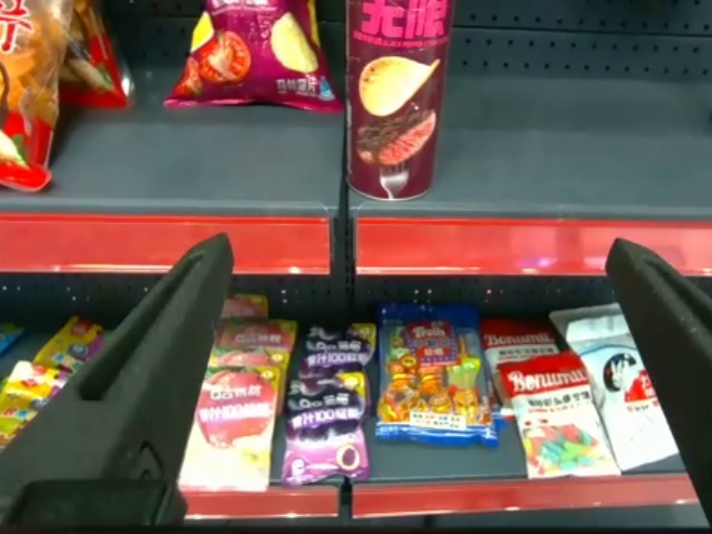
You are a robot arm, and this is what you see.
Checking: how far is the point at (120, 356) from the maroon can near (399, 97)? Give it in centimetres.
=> Around 25.3 centimetres.
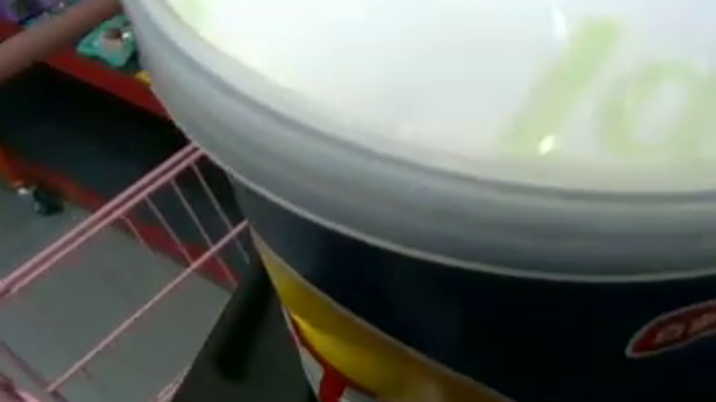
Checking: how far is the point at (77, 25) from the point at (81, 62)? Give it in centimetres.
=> Around 56.1 centimetres.
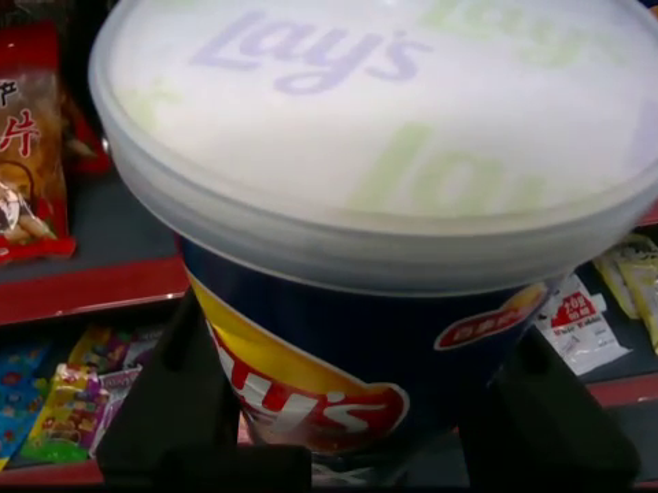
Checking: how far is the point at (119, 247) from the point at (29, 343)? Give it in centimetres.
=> Around 59.6 centimetres.
